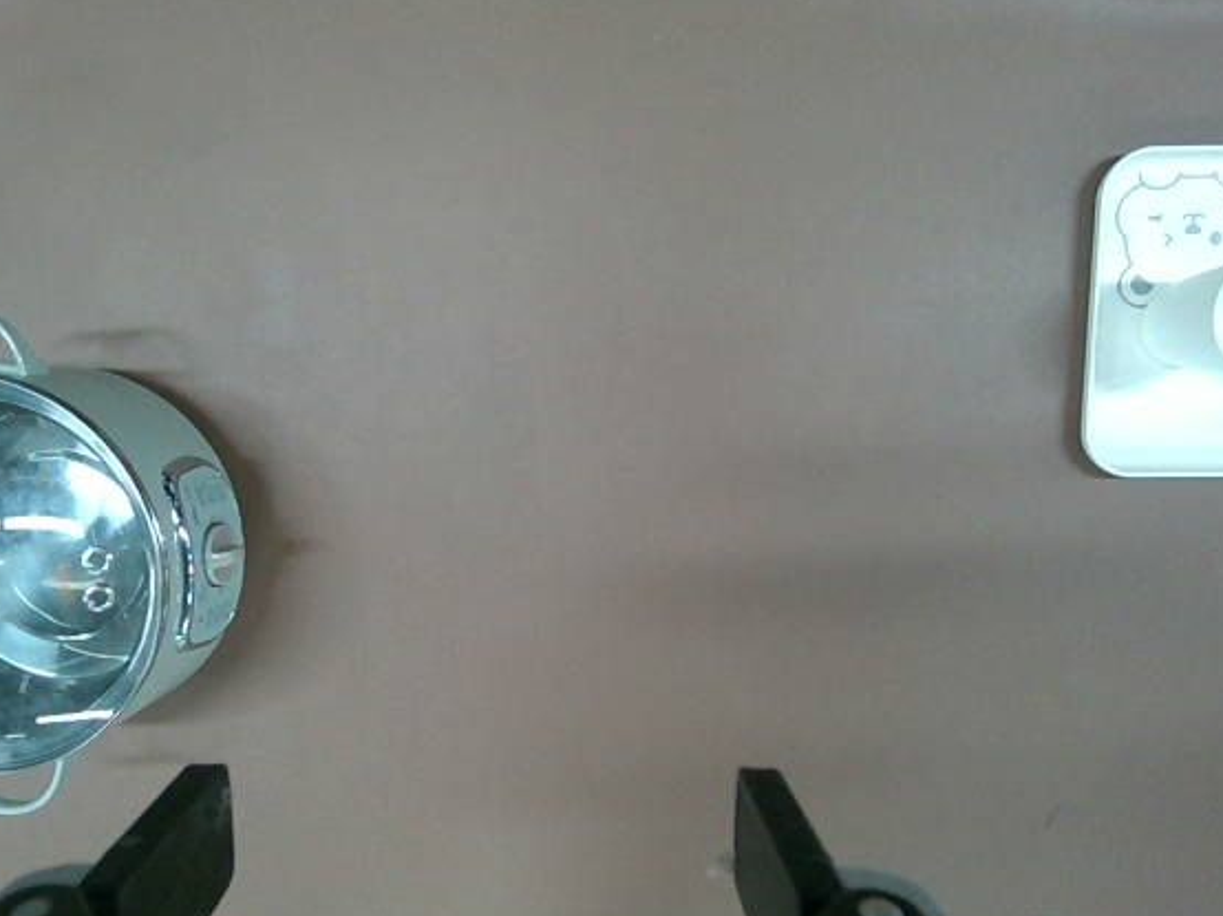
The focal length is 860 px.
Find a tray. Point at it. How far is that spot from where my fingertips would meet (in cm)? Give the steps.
Where the fingertips would meet: pixel (483, 814), depth ≈ 16.4 cm
Tray: pixel (1149, 427), depth ≈ 58.8 cm
Forward = object depth - fingertip depth = 58.8 - 16.4 = 42.4 cm
Right of the fingertips ≈ 43.5 cm
Down from the fingertips ≈ -10.6 cm
Straight-line distance = √(forward² + right² + down²) = √(42.4² + 43.5² + (-10.6)²) = 61.7 cm
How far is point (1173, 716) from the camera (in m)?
0.616
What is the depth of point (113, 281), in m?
0.612
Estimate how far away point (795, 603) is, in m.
0.618
